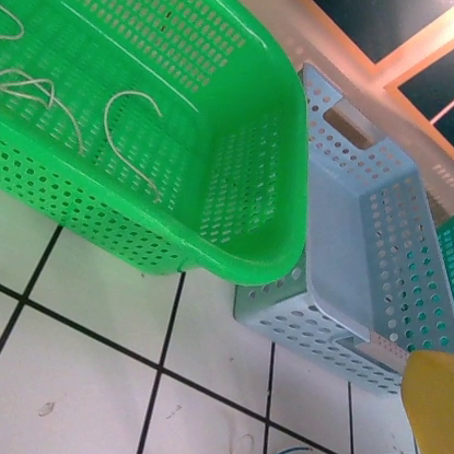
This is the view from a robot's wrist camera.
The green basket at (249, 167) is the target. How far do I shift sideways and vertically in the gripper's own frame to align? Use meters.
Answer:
0.052 meters to the right; 0.049 meters down.
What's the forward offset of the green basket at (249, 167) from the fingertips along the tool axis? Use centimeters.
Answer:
Approx. 26.0 centimeters.
